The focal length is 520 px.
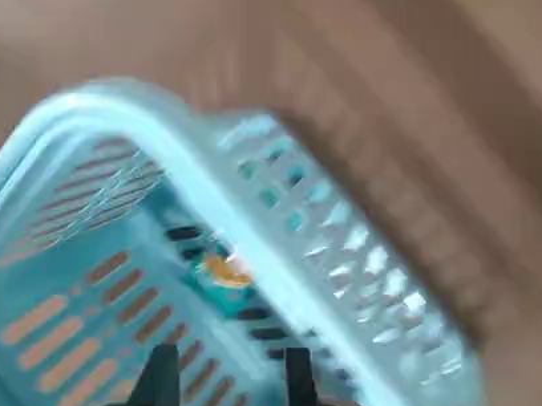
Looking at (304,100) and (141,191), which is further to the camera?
(141,191)

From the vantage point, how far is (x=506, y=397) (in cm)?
37.8

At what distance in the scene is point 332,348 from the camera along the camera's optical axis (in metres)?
0.190

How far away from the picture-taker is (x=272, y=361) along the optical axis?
42.9 centimetres

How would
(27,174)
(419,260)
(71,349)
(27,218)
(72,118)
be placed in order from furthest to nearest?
1. (419,260)
2. (71,349)
3. (27,218)
4. (27,174)
5. (72,118)

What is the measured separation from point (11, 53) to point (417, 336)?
39.3 centimetres

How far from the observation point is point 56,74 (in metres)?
0.422

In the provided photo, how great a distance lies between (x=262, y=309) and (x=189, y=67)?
0.197 meters

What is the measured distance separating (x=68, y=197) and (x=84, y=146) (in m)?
0.064

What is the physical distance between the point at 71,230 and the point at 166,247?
9.7cm

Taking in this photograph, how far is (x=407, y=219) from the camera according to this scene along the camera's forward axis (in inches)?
14.19

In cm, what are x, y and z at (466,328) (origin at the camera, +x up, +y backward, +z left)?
(-9.0, -37.2, -14.0)

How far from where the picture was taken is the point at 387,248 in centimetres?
36.6

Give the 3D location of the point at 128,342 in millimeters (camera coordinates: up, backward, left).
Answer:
(-103, -376, 105)

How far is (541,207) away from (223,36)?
9.50 inches

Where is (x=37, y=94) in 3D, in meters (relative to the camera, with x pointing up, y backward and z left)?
(0.093, -0.435, 0.201)

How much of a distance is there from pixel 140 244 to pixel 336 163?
175 mm

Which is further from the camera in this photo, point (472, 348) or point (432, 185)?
point (472, 348)

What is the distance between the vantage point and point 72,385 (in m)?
0.332

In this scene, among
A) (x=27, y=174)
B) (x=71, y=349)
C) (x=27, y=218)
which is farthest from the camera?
(x=71, y=349)

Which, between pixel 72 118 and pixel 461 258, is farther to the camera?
pixel 461 258

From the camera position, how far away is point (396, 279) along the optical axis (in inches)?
13.68

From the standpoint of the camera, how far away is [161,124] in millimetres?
189
